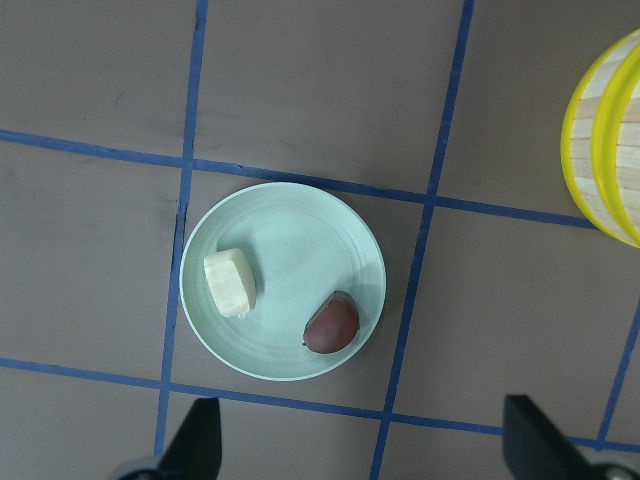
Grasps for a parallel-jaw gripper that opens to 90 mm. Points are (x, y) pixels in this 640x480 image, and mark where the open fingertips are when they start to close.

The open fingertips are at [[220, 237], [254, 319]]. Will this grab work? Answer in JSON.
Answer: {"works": true}

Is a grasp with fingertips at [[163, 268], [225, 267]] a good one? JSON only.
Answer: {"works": false, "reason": "finger_hits_object"}

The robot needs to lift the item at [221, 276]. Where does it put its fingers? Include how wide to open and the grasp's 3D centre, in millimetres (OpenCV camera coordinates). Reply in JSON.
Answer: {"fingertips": [[206, 286], [264, 273]], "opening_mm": 58, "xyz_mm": [-87, 40, 455]}

